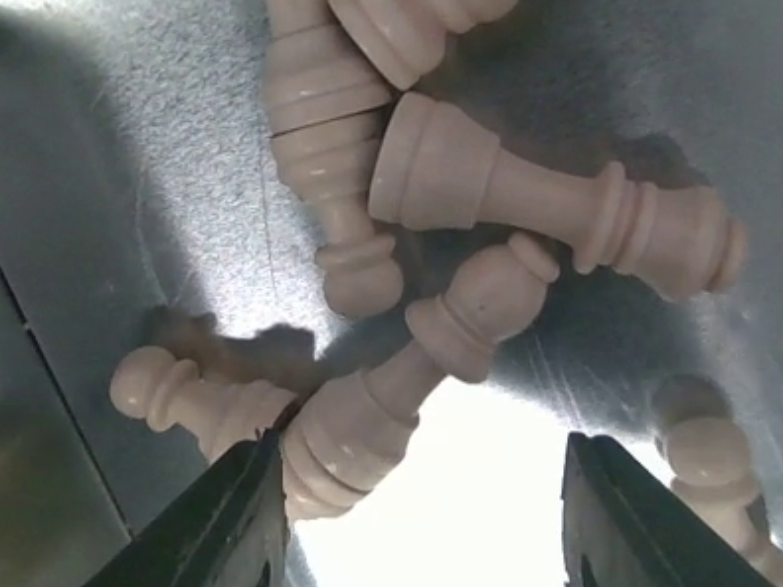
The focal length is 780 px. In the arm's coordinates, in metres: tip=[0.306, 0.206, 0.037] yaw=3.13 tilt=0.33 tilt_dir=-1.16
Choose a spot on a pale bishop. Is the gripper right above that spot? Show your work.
Pale bishop: pixel (410, 388)
Where the gripper would land: (445, 398)
Offset right in the picture ≈ -0.003 m
Offset up in the picture ≈ 0.006 m
Picture right, in the arm's axes = (cos(yaw), sin(yaw)) = (cos(3.13), sin(3.13)) = (-1.000, 0.012)
Picture up, in the arm's axes = (-sin(yaw), cos(yaw)) = (-0.012, -1.000)
Move = offset right × picture right + offset up × picture up = -0.003 × (-1.000, 0.012) + 0.006 × (-0.012, -1.000) = (0.003, -0.006) m
Goal = tip + move = (0.306, 0.206) + (0.003, -0.006) = (0.309, 0.200) m
Distance to move = √(0.003² + (-0.006)²) = 0.007 m
Lined up (within 0.02 m)? 0.007 < 0.02, so yes
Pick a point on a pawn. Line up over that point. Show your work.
Pawn: pixel (706, 467)
Where the gripper would land: (445, 398)
Offset right in the picture ≈ 0.037 m
Offset up in the picture ≈ -0.005 m
Picture right, in the arm's axes = (cos(yaw), sin(yaw)) = (cos(3.13), sin(3.13)) = (-1.000, 0.012)
Picture up, in the arm's axes = (-sin(yaw), cos(yaw)) = (-0.012, -1.000)
Move = offset right × picture right + offset up × picture up = 0.037 × (-1.000, 0.012) + (-0.005) × (-0.012, -1.000) = (-0.037, 0.005) m
Goal = tip + move = (0.306, 0.206) + (-0.037, 0.005) = (0.269, 0.211) m
Distance to move = √((-0.037)² + 0.005²) = 0.037 m
Lined up to begin with (within 0.02 m)? 0.037 ≥ 0.02, so no
